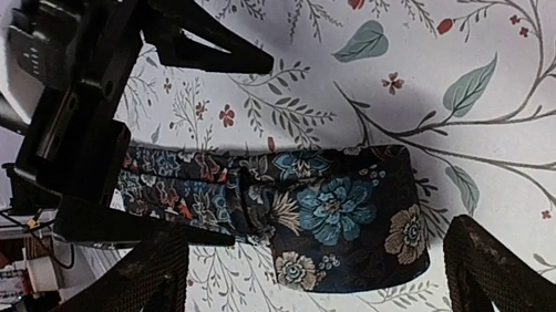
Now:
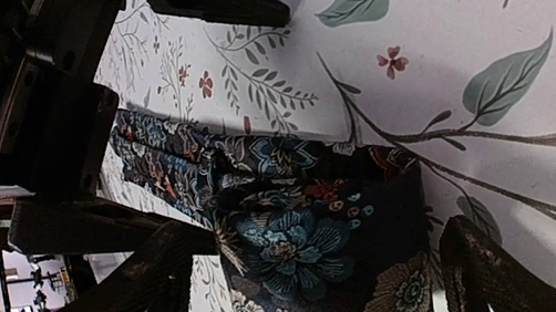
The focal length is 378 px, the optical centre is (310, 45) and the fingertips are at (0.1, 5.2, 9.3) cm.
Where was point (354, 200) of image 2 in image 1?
[374, 168]
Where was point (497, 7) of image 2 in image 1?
[461, 42]
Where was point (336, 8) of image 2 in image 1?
[348, 49]
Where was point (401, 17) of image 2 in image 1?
[398, 52]
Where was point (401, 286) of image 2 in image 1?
[406, 226]
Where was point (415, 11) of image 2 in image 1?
[407, 48]
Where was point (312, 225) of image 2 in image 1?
[349, 185]
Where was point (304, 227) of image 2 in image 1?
[345, 187]
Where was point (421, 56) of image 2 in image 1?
[413, 78]
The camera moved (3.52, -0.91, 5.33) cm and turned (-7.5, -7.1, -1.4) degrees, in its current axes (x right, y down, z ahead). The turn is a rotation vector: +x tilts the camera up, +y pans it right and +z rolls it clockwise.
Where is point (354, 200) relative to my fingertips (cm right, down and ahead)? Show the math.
In image 1: (374, 168)
Lens distortion: small
Corrected for the turn = (374, 168) rotated by (7.5, 7.1, 1.4) degrees = (418, 120)
Parallax in y = 120 - 200 = -80 px
Pixels from centre = 120 - 45 = 75 px
Depth = (focal length * move down - pixels from centre * move ahead) / parallax = (378 * (-0.91) - 75 * 5.33) / (-80) = (-343.98 - 399.75) / (-80) = -743.73 / (-80) = 9.3 cm
Right of the camera: about 1.2 cm
Down from the camera: about 4.1 cm
From the fingertips = (right, down, depth) - fingertips = (1.2, 4.1, 9.3) - (0.1, 5.2, 9.3) = (1.1, -1.1, 0.0) cm
If I closed now, would that point be between the fingertips? maybe
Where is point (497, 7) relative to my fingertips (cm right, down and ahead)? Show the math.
In image 1: (461, 42)
Lens distortion: too large to triangulate
Estimated depth: about 9.6 cm
Right of the camera: about 5.2 cm
Down from the camera: about -1.1 cm
From the fingertips = (right, down, depth) - fingertips = (5.2, -1.1, 9.6) - (0.1, 5.2, 9.3) = (5.1, -6.3, 0.3) cm
If I closed now, would that point be between the fingertips? no
